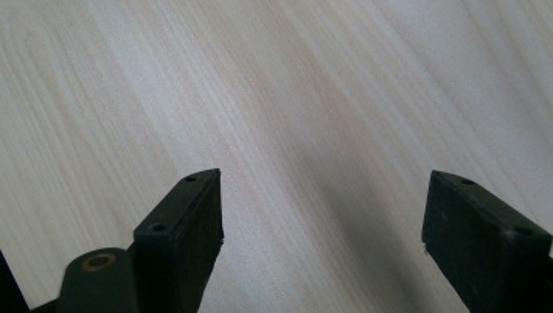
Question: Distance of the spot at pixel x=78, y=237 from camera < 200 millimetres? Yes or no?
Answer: Yes.

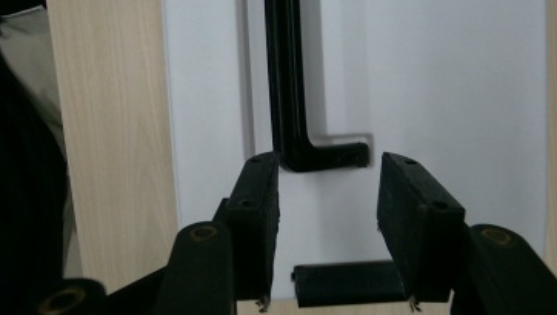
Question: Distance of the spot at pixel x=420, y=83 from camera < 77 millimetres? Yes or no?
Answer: No.

